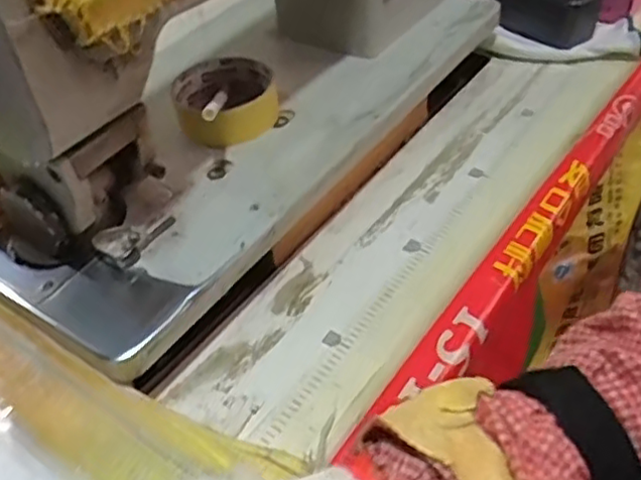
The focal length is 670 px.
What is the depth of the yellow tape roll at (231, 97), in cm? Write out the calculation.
Opposite edges: (172, 101), (279, 101)
Real span: about 8.4 cm
Span in pixels = 279 - 172 = 107 px
Distance = focal length * real span / span in pixels = 670 * 8.4 / 107 = 52.6 cm
